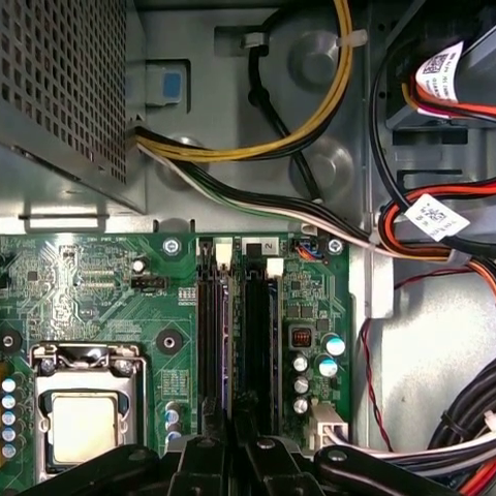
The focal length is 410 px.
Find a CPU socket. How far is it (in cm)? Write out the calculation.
Location: (90, 388)
Endpoints: (34, 412), (147, 407)
Apparent size = sqrt((147 - 34)^2 + (412 - 407)^2) = 113 px
Real size: about 5.0 cm
Depth = focal length * real size / apparent size = 410 * 5.0 / 113 = 18.1 cm
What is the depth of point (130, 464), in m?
0.095
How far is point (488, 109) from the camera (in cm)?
11.3
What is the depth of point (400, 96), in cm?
16.9
